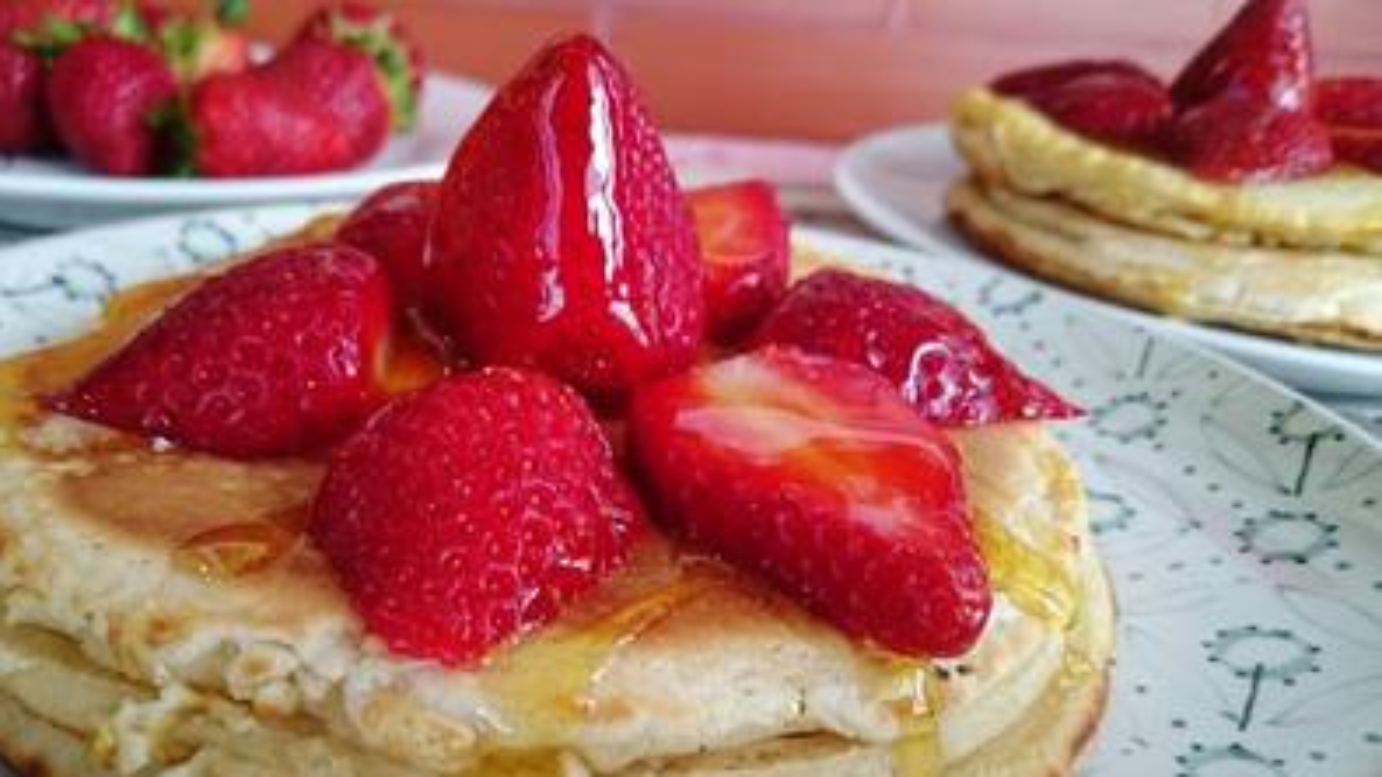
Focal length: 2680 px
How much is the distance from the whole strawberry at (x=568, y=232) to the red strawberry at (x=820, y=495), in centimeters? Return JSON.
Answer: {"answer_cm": 4.5}
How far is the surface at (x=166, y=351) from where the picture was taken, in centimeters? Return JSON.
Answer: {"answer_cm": 29.6}
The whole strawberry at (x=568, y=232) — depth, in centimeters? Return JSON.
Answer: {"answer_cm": 29.5}
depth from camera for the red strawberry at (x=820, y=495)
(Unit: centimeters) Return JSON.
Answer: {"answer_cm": 27.1}
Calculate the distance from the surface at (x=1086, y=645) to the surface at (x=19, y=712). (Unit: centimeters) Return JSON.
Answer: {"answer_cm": 11.9}
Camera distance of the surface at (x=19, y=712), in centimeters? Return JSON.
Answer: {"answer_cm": 28.0}
